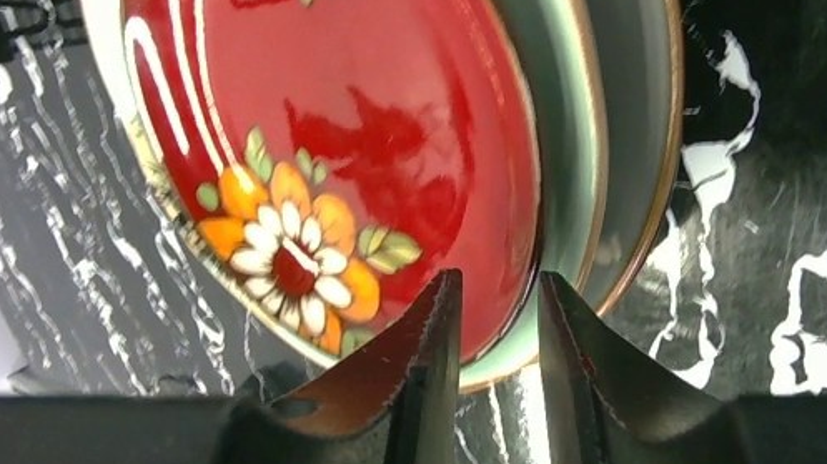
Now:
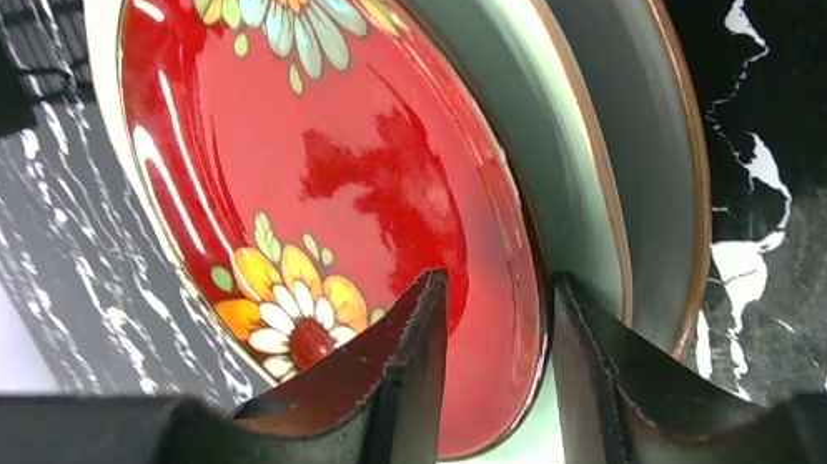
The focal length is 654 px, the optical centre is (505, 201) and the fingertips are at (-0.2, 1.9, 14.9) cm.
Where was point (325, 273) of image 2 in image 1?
[315, 192]
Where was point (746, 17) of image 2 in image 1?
out of view
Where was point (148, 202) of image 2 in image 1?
[137, 116]
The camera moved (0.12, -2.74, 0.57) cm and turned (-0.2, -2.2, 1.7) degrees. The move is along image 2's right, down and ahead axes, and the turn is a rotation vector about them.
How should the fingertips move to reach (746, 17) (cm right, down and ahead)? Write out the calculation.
Match in image 1: out of view, so can't triangulate
Depth by eye ≈ 13.9 cm
Right of the camera = (x − centre x) × depth ÷ focal length = (746 − 505) × 13.9 ÷ 654 = 5.1 cm
Down from the camera = (y − centre y) × depth ÷ focal length = (17 − 201) × 13.9 ÷ 654 = -3.9 cm
Offset = (right, down, depth) − fingertips = (5.1, -3.9, 13.9) − (-0.2, 1.9, 14.9) = (5.3, -5.8, -1.0) cm
Would closing now pinch that exact spot? no
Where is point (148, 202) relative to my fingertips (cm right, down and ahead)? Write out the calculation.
Match in image 1: (137, 116)
Lens distortion: small
Corrected for the turn = (137, 116) rotated by (0.2, 2.2, -1.7) degrees = (167, 126)
Disparity in y = 126 − 202 = -76 px
Pixels from centre = 126 − 201 = -75 px
Depth = (focal length × move down − pixels from centre × move ahead) ÷ disparity = (654 × (-2.74) − (-75) × 0.57) ÷ (-76) = (-1791.96 − (-42.75)) ÷ (-76) = -1749.21 ÷ (-76) = 23.0 cm
Right of the camera = (x − centre x) × depth ÷ focal length = (148 − 505) × 23.0 ÷ 654 = -12.6 cm
Down from the camera = (y − centre y) × depth ÷ focal length = (202 − 201) × 23.0 ÷ 654 = 0.0 cm
Offset = (right, down, depth) − fingertips = (-12.6, 0.0, 23.0) − (-0.2, 1.9, 14.9) = (-12.4, -1.9, 8.1) cm
Would closing now pinch that exact spot? no
